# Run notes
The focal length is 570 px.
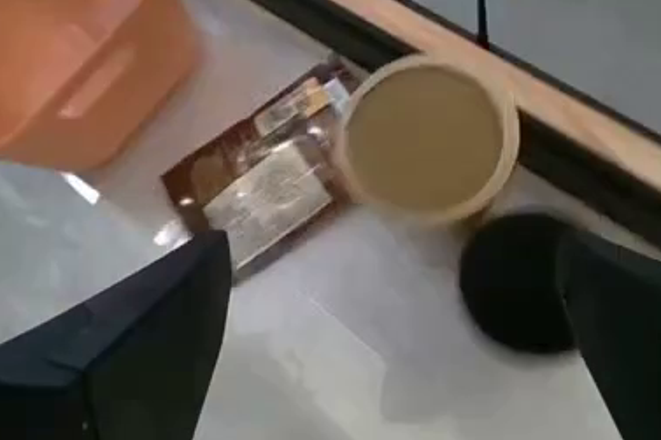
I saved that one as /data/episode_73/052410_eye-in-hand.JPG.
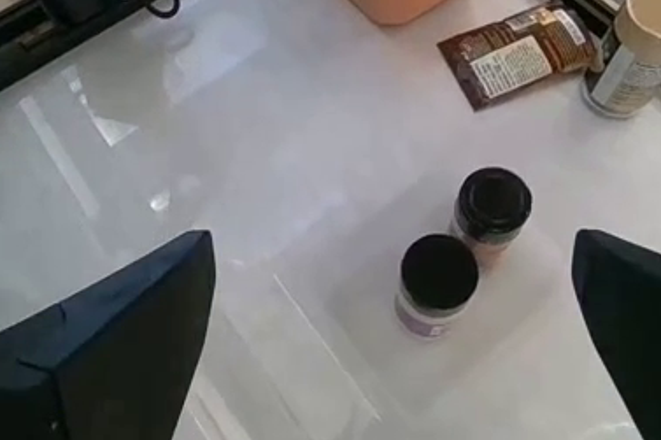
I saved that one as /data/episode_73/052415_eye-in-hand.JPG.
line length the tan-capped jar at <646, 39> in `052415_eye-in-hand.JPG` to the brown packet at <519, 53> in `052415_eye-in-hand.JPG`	124 millimetres.
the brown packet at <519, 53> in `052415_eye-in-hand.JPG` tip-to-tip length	123 millimetres.
